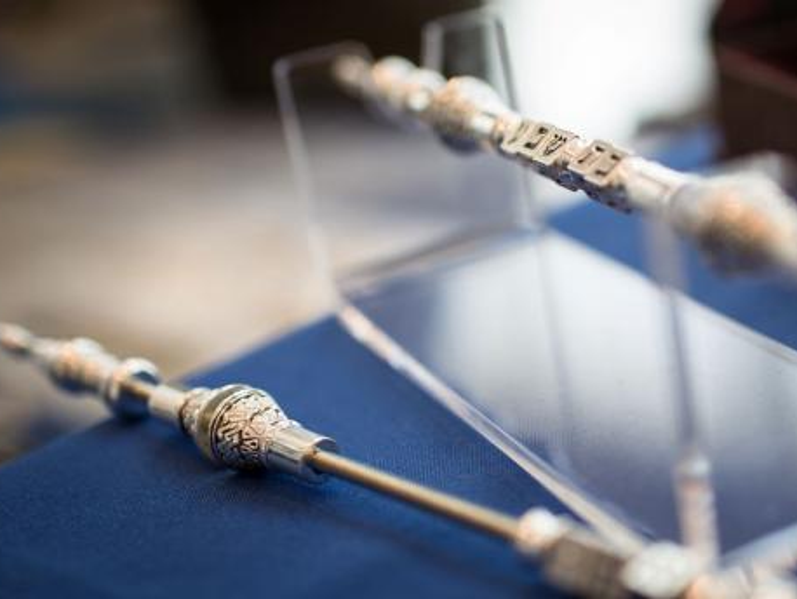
The lucite display stand at pixel [615, 347] appears at a camera distance of 44 cm.
From where the picture was taken, pixel [716, 192] is about 37 cm away.
The camera is separated from the decorative silver bead at pixel [251, 432] by 41 cm.
The z-distance from the camera to pixel [545, 370] is 44 cm.
The straight-line distance between the lucite display stand at pixel [615, 347] and the decorative silver bead at pixel [251, 432] is 8 cm.
